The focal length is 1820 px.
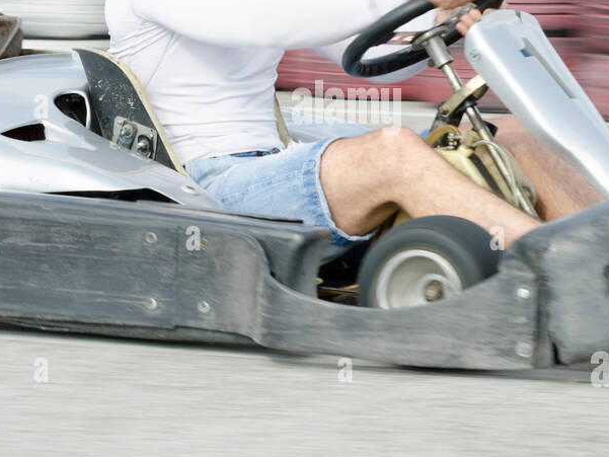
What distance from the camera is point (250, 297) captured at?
3.92 metres

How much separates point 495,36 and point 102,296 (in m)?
1.05

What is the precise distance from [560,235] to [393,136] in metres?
0.54

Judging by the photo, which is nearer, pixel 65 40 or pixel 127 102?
pixel 127 102

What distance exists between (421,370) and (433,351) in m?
0.21

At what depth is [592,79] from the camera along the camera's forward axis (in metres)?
8.31

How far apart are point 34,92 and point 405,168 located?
3.36 ft

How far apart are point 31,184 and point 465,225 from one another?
42.8 inches

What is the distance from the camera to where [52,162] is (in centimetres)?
426

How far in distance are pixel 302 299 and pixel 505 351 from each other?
1.47 ft

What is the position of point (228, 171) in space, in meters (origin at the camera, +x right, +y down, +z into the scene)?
(-0.18, -0.13, 4.25)

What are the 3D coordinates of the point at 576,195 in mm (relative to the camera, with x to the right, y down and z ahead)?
(618, -76, 4116)

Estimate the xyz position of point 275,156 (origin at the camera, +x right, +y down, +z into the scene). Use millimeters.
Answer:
(-68, -167, 4206)

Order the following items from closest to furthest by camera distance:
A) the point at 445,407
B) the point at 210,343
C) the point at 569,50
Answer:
the point at 445,407 → the point at 210,343 → the point at 569,50

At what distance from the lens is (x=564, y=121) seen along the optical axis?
4.00m

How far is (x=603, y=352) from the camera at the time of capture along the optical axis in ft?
12.1

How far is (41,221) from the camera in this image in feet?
13.4

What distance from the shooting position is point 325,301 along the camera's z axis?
153 inches

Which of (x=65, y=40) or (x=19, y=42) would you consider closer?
(x=19, y=42)

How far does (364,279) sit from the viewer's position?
391 centimetres

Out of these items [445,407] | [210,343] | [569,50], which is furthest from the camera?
[569,50]

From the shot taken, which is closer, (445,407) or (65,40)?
(445,407)

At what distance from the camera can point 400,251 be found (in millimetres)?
3855
